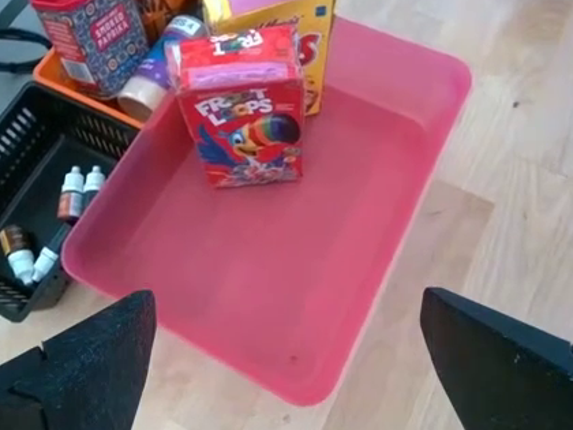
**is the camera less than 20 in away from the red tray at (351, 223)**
Yes.

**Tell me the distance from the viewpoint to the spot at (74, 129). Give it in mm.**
352

